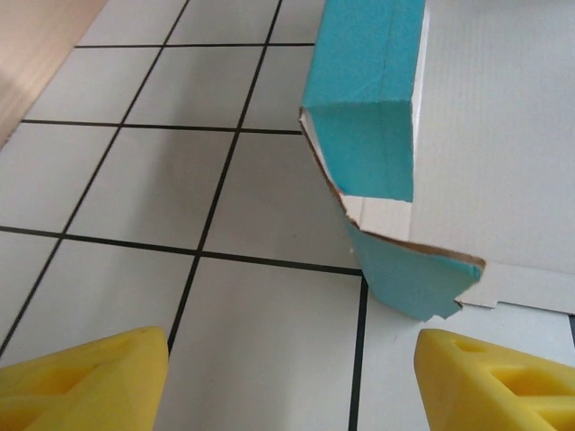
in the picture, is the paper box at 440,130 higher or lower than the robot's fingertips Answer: higher
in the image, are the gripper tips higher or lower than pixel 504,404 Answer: higher
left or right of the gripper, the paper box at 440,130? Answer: right
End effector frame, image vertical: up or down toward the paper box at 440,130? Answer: up
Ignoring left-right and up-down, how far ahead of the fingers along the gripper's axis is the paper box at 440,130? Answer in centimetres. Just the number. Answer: 17.0
